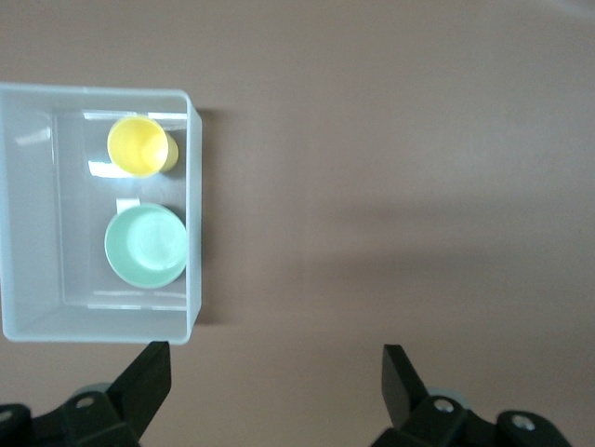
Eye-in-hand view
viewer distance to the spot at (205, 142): 54.1 cm
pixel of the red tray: Not in frame
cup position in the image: (138, 145)
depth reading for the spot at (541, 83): 55.0 cm
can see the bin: Yes
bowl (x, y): (146, 245)
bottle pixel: No bottle visible
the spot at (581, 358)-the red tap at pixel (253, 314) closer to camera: Red tap not found
